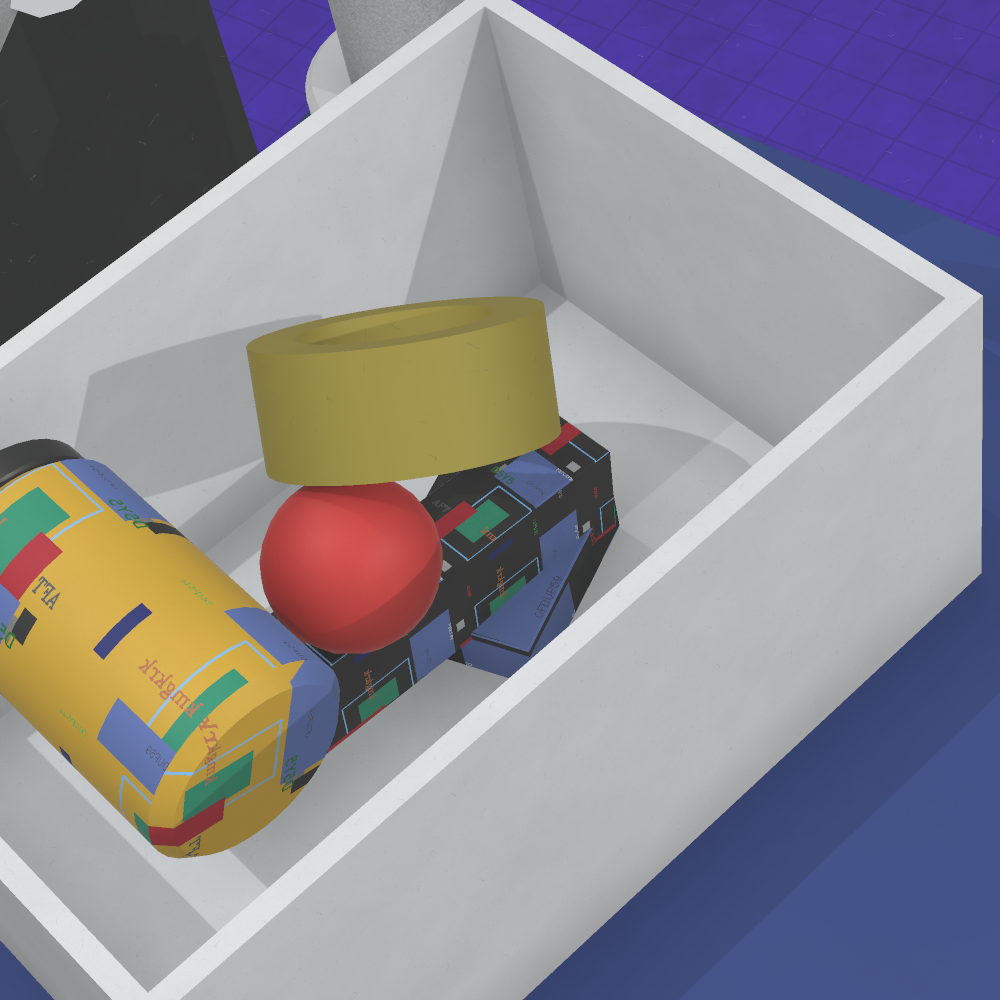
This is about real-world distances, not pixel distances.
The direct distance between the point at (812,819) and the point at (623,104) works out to 28.4 centimetres.
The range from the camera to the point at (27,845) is 98.7 centimetres.
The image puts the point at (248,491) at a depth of 105.9 centimetres.
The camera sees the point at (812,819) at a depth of 94.4 centimetres.
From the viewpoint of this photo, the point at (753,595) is 86.8 centimetres away.
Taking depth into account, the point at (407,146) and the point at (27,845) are 32.0 centimetres apart.
